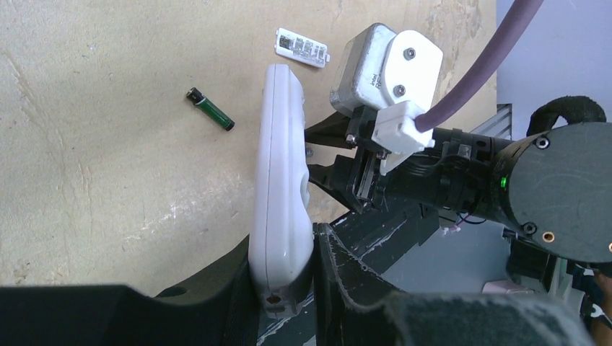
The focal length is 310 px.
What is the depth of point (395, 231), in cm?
44.1
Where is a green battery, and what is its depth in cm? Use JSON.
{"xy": [198, 99], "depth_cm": 23.5}
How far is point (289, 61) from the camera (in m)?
0.29
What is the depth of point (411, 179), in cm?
21.0
